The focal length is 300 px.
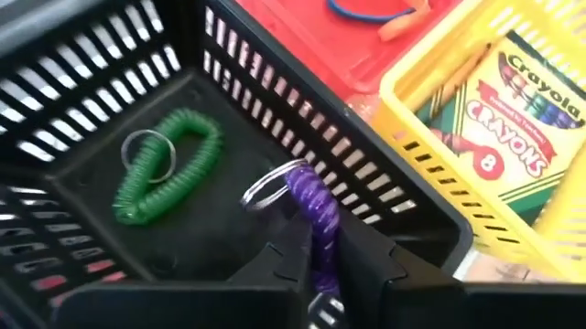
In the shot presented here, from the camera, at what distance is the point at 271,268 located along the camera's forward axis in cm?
6.3

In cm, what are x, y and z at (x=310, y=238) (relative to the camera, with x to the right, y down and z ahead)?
(0.4, 2.0, 8.2)

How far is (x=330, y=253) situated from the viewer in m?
0.099

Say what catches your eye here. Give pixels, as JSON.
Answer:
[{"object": "black basket", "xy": [137, 110]}, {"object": "purple coil ring", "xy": [314, 206]}, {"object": "crayon box", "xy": [514, 118]}, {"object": "green coil ring", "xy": [169, 164]}]

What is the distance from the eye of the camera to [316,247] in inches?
3.90

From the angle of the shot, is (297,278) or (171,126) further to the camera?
(171,126)

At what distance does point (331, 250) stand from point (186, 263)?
0.617 feet

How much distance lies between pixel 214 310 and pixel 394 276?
39 millimetres

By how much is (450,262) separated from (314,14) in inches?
11.39

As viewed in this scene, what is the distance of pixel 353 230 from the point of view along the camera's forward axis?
85 millimetres

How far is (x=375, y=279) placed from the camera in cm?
6.4

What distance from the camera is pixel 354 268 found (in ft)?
0.253

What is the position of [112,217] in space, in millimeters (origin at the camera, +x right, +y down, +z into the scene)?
(-154, 42, 246)

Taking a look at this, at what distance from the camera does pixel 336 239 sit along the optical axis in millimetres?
92

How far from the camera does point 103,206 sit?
9.75 inches

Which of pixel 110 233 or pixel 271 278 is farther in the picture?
pixel 110 233

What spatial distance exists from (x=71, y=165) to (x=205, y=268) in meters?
0.143

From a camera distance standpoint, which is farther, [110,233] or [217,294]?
[110,233]
